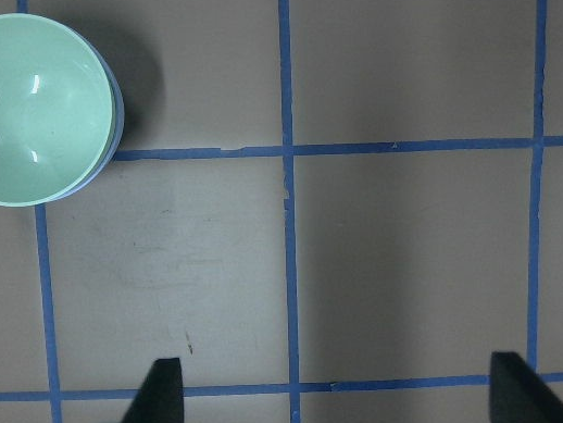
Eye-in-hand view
the green bowl located at <30, 113> from fingertips, gripper axes: 25.8 centimeters left, 8.9 centimeters up, 31.7 centimeters forward.
